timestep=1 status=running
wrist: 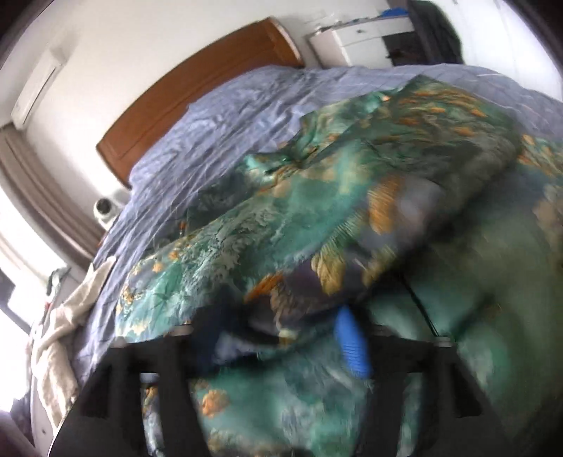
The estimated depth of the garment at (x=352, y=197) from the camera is 125 mm.
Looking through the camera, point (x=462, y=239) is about 104 mm away.
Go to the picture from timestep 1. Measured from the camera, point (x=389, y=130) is 193 mm away.
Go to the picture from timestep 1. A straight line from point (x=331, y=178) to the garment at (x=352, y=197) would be 30 mm long.
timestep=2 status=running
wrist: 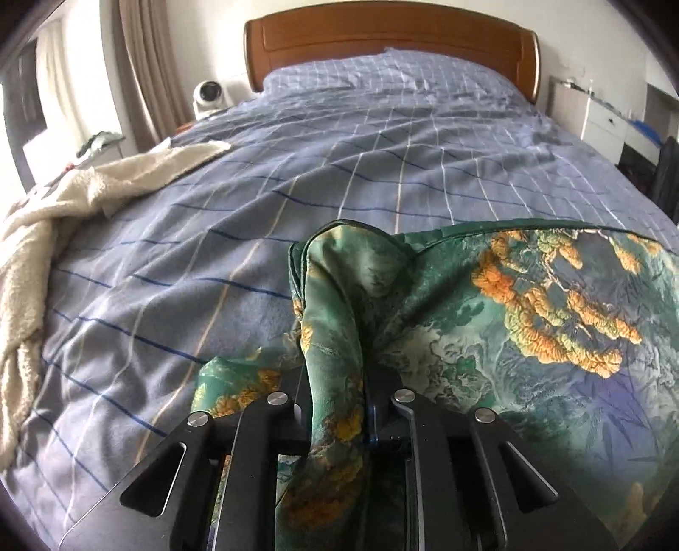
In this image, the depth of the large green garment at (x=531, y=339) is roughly 99 mm.
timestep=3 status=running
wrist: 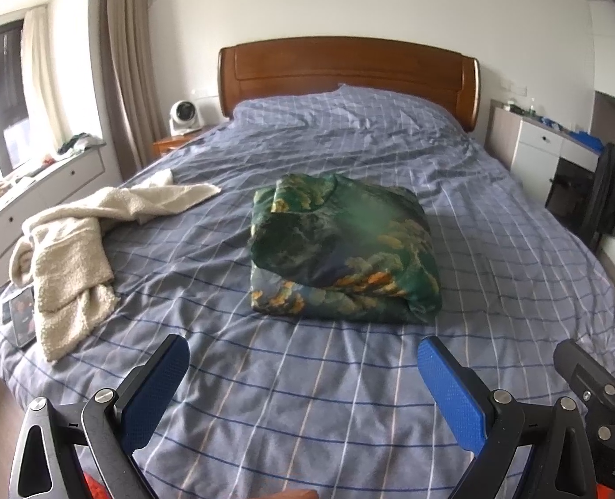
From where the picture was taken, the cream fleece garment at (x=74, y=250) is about 399 mm away.
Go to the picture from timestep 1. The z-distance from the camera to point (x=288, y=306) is 102 mm.
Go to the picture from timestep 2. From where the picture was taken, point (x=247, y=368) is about 106 mm away.
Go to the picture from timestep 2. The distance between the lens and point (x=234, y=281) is 156 mm.
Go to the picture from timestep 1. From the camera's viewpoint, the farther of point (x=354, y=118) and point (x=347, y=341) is point (x=354, y=118).
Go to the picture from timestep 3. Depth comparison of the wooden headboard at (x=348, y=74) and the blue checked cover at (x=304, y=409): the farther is the wooden headboard.
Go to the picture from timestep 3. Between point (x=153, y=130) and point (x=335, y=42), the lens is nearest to point (x=335, y=42).
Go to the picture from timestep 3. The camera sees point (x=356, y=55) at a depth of 1415 mm.
